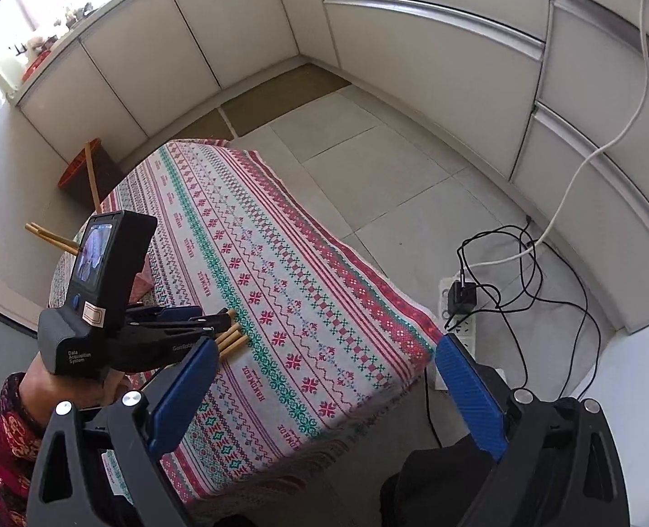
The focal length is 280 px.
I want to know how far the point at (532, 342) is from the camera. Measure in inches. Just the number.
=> 16.3
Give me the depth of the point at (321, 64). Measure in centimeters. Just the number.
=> 102.2
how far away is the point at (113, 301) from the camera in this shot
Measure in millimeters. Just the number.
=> 140
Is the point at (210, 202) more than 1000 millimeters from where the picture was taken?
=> nope
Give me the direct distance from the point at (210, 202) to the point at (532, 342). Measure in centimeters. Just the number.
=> 62.9
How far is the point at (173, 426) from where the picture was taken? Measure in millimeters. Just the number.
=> 66
